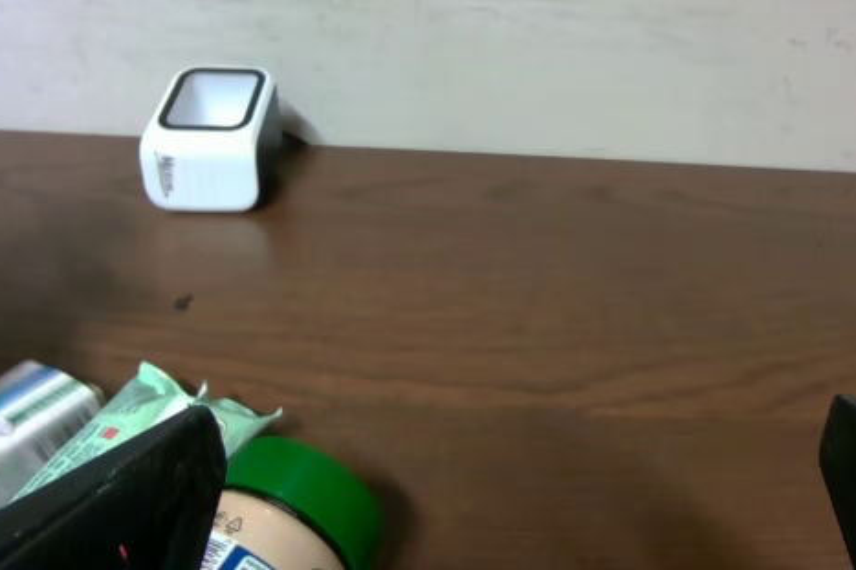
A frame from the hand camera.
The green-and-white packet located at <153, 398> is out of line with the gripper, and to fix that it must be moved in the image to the right.
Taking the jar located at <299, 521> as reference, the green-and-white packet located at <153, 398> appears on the left side in the photo.
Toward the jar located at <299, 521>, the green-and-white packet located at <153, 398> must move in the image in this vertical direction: down.
